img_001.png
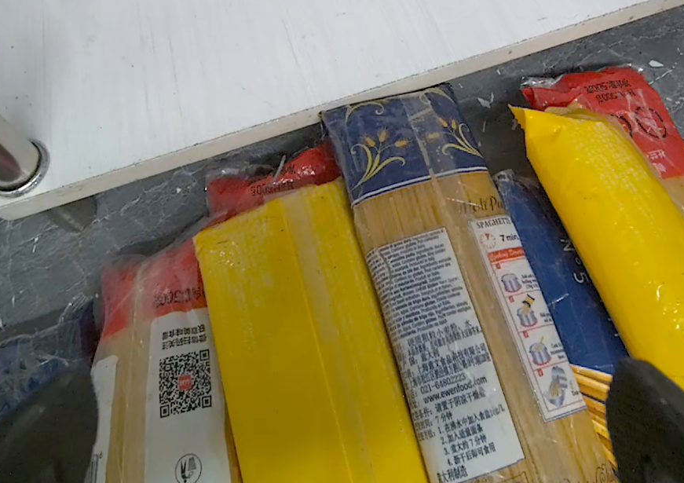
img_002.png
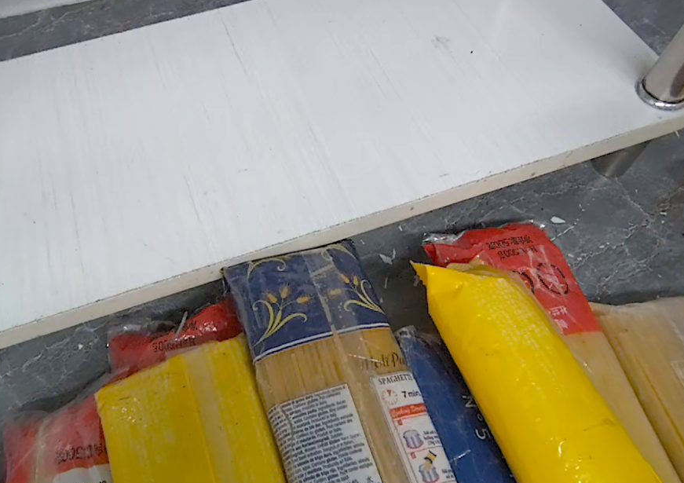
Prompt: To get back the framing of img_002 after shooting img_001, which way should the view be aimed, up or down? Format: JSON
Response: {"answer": "up"}

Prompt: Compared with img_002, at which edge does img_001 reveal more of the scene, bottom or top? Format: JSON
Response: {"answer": "bottom"}

